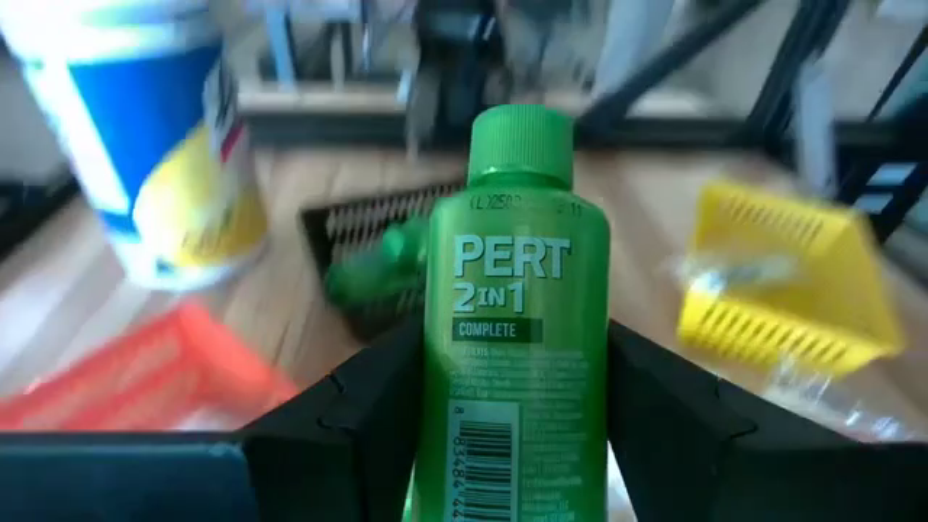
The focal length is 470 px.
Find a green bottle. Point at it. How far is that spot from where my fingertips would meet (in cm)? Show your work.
Where the fingertips would meet: pixel (510, 347), depth ≈ 11.0 cm
Green bottle: pixel (511, 458), depth ≈ 8.0 cm
Forward = object depth - fingertip depth = 8.0 - 11.0 = -3.0 cm
Right of the fingertips ≈ -0.3 cm
Down from the fingertips ≈ 1.4 cm
Straight-line distance = √(forward² + right² + down²) = √((-3.0)² + (-0.3)² + 1.4²) = 3.3 cm
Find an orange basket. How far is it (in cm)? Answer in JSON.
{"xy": [176, 370], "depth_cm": 25.4}
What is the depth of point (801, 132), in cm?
49.9
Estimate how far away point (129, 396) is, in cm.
23.9
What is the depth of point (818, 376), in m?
0.277
